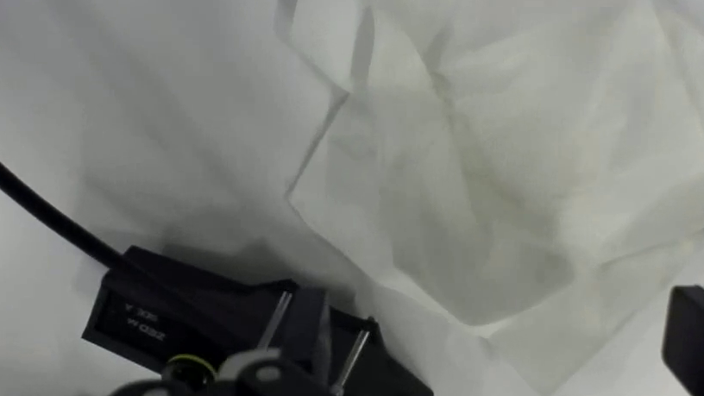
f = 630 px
Input: Tell which is farther away: the spot at pixel <72, 325> or the spot at pixel <696, 114>.
A: the spot at pixel <72, 325>
B: the spot at pixel <696, 114>
Output: A
Input: What's the depth to the spot at pixel <586, 275>?
A: 0.218 m
B: 0.405 m
Output: A
Input: Give me the depth of the spot at pixel <367, 240>.
A: 0.342 m
B: 0.231 m
Output: B
Input: Distance, the spot at pixel <72, 325> to the spot at pixel <367, 240>?
A: 0.649 m
B: 0.069 m
C: 0.146 m
D: 0.308 m
Output: C
Input: Measure how far the spot at pixel <183, 294> and the spot at pixel <350, 214> are from each other.
A: 0.340 m
B: 0.066 m
C: 0.114 m
D: 0.197 m
Output: B
Input: what is distance of the spot at pixel <629, 211> to the camera
A: 0.518 m
B: 0.325 m
C: 0.204 m
Output: C
Input: Please compute the straight-line distance between the spot at pixel <586, 275> and the spot at pixel <629, 211>. I need it in metres.
Output: 0.028 m
